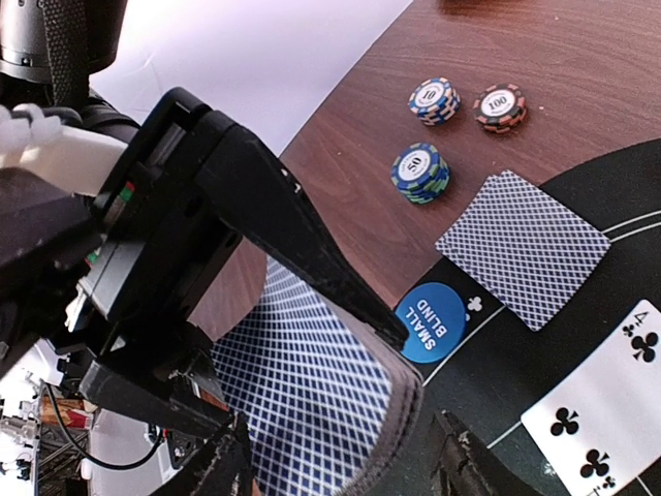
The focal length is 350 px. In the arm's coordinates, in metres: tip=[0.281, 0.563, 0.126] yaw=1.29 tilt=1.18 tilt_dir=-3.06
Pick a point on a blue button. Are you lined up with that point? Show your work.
Blue button: at (432, 310)
Going straight down, the gripper lands at: (341, 432)
Error right in the picture ~ -0.010 m (as if seen from straight overhead; perspective puts the point's pixel right of the landing spot)
Error up in the picture ~ 0.076 m
Picture right, in the arm's axes = (cos(yaw), sin(yaw)) = (cos(1.29), sin(1.29)) = (0.277, 0.961)
Picture up, in the arm's axes = (-sin(yaw), cos(yaw)) = (-0.961, 0.277)
Move = error right * picture right + error up * picture up = -0.010 * (0.277, 0.961) + 0.076 * (-0.961, 0.277) = (-0.076, 0.011) m
New position = tip + move = (0.281, 0.563) + (-0.076, 0.011) = (0.205, 0.574) m
Distance to move = sqrt((-0.076)**2 + 0.011**2) = 0.077 m
Lined up (within 0.02 m)? 0.077 >= 0.02, so no
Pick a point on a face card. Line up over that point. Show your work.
Face card: at (595, 428)
Going straight down, the gripper lands at: (341, 432)
Error right in the picture ~ 0.064 m
Error up in the picture ~ -0.012 m
Picture right, in the arm's axes = (cos(yaw), sin(yaw)) = (cos(1.29), sin(1.29)) = (0.277, 0.961)
Picture up, in the arm's axes = (-sin(yaw), cos(yaw)) = (-0.961, 0.277)
Move = error right * picture right + error up * picture up = 0.064 * (0.277, 0.961) + (-0.012) * (-0.961, 0.277) = (0.029, 0.058) m
New position = tip + move = (0.281, 0.563) + (0.029, 0.058) = (0.310, 0.621) m
Distance to move = sqrt(0.029**2 + 0.058**2) = 0.065 m
Lined up before moving (within 0.02 m)? 0.065 >= 0.02, so no
